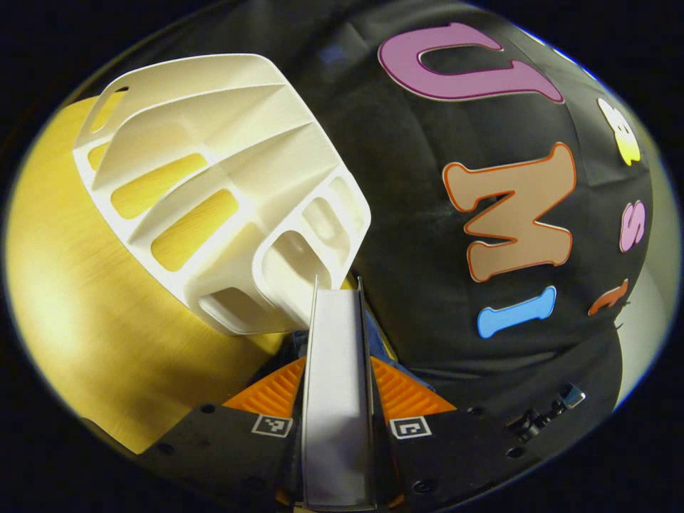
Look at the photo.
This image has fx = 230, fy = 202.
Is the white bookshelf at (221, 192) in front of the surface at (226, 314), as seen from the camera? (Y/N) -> N
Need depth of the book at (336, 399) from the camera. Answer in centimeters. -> 9.2 cm
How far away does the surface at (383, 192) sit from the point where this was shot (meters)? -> 0.428 m
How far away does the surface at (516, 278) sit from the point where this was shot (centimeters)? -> 41.8 cm
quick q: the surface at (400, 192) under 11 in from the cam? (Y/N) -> N
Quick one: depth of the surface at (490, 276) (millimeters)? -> 449 mm
